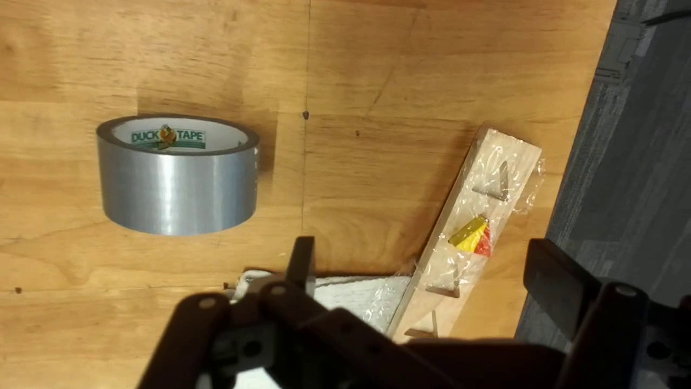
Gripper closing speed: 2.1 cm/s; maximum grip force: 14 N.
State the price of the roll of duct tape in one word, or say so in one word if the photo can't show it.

Unknown

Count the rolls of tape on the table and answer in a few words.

One roll

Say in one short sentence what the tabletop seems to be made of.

The tabletop seems to be made of wood.

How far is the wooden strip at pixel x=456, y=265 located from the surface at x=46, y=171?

0.325 m

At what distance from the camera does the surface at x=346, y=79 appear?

0.290 m

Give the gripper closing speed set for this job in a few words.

2.1 cm/s

